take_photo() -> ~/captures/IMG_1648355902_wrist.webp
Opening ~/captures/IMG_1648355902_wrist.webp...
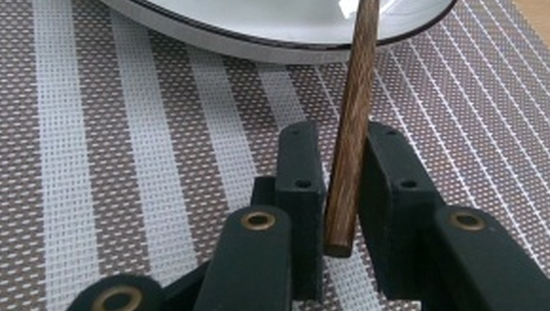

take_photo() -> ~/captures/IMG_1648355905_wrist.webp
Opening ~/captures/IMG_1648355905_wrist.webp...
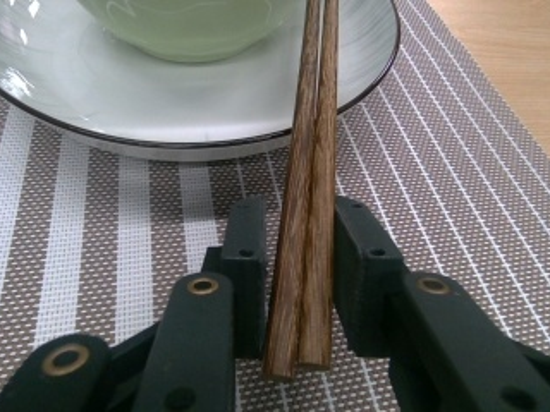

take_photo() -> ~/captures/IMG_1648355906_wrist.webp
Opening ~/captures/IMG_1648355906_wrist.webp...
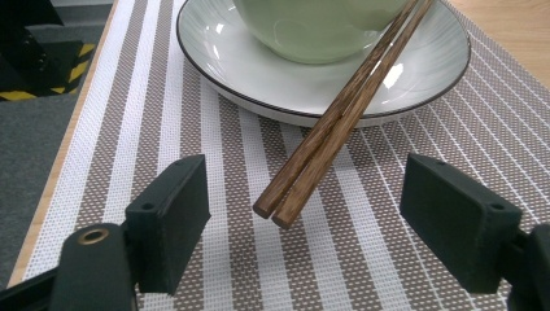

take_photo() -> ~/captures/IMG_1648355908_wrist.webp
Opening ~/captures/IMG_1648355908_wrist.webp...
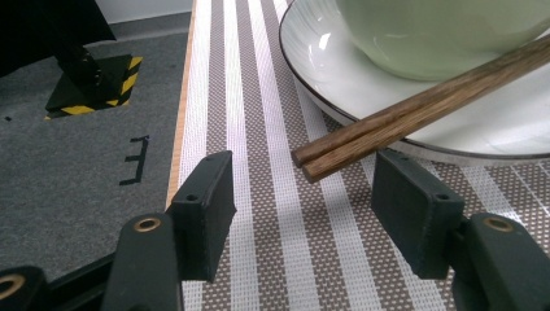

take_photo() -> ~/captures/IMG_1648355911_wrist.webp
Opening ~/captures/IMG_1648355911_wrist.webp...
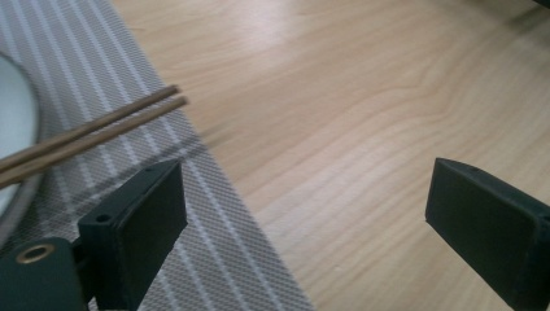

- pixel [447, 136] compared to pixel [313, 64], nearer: pixel [447, 136]
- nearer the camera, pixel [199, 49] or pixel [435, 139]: pixel [435, 139]
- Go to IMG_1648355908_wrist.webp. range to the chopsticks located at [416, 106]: 96mm
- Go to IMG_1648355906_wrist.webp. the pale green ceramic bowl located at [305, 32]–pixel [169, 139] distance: 94mm
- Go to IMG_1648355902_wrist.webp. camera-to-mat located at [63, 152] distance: 113mm
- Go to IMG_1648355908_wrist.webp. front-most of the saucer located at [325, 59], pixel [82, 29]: the saucer located at [325, 59]
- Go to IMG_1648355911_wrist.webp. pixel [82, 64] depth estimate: 197mm
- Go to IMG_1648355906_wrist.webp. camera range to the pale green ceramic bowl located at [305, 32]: 150mm
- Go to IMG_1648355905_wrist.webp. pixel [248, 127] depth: 150mm
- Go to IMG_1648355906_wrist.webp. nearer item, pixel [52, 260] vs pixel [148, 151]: pixel [52, 260]
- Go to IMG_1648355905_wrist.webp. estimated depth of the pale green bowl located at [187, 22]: 133mm
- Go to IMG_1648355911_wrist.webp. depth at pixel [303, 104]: 185mm
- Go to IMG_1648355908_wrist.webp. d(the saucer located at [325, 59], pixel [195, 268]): 149mm
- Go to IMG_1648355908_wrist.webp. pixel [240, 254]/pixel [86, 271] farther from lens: pixel [240, 254]
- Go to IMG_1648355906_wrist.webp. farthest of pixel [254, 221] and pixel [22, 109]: pixel [22, 109]
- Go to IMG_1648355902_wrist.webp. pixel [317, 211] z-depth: 77mm
